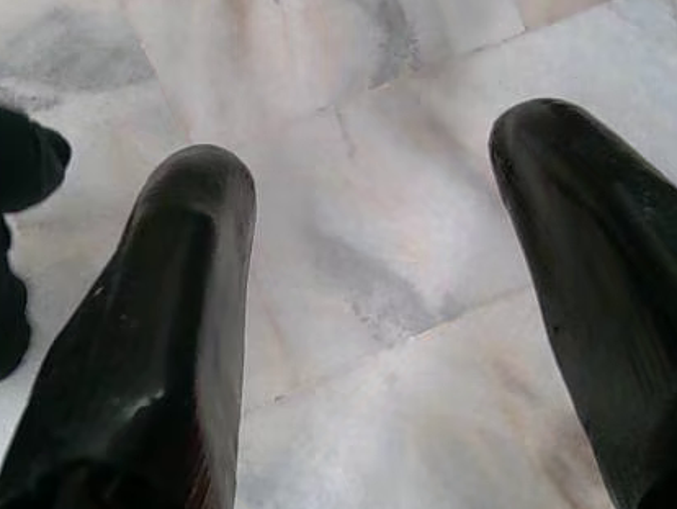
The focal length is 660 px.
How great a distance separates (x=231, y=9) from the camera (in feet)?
2.895

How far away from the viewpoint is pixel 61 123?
83.0cm

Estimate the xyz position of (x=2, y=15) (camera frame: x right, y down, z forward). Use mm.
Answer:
(-452, -320, 846)

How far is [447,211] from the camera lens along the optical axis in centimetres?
83.8

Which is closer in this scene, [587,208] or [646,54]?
[587,208]

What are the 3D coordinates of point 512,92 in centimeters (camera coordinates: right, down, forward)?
(23.5, -21.9, 88.2)

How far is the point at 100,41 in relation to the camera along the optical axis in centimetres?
86.0

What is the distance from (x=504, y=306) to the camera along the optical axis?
81.7 cm

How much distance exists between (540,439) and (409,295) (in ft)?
0.730

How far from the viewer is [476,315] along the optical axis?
81.3 cm

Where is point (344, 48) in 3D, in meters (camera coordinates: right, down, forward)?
(0.008, -0.280, 0.879)

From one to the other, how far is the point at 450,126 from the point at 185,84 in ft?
1.165

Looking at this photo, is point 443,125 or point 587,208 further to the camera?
point 443,125

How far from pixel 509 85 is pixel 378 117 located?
0.186m

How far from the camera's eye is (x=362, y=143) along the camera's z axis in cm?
85.0

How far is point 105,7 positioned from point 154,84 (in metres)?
0.139

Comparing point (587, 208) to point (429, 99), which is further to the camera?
point (429, 99)

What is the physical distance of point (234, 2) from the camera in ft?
2.902

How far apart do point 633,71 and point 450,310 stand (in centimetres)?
42.9

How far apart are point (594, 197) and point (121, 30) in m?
0.905

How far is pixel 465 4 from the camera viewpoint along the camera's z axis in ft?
2.973
